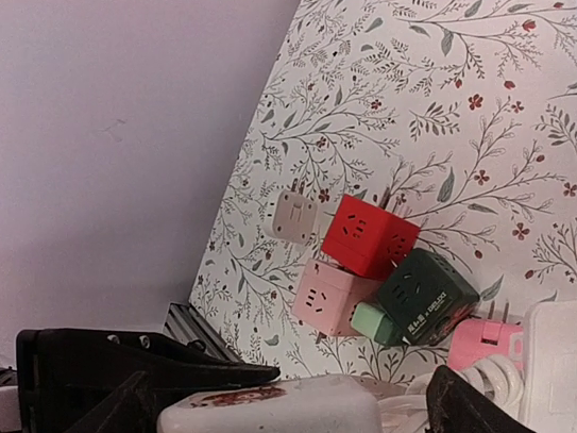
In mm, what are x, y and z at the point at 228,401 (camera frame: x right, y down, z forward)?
(-15, 48, 85)

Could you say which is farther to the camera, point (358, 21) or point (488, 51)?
point (358, 21)

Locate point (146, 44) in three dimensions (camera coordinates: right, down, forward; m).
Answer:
(-0.235, -0.282, 0.520)

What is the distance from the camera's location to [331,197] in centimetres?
42.8

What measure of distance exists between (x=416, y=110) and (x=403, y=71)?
59 millimetres

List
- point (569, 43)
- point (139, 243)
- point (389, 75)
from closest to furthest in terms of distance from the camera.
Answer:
point (569, 43), point (389, 75), point (139, 243)

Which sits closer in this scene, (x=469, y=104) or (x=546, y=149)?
(x=546, y=149)

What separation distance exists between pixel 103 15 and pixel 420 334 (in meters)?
0.603

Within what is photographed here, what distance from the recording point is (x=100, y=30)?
0.469 meters

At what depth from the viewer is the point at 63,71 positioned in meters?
0.453

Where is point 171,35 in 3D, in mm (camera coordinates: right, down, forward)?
(-198, -305, 540)

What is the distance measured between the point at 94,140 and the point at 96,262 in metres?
0.206

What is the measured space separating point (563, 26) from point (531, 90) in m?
0.082

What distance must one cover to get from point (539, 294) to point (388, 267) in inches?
5.34

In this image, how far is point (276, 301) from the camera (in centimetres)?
45.4

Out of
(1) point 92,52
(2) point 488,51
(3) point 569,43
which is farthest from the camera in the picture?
(1) point 92,52

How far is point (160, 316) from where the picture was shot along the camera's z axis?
665 millimetres

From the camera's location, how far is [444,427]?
0.077 meters

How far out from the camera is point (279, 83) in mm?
580

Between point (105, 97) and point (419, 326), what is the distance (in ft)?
1.765

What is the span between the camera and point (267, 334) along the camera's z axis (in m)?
0.450

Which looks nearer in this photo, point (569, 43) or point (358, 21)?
point (569, 43)

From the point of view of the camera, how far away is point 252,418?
74 millimetres
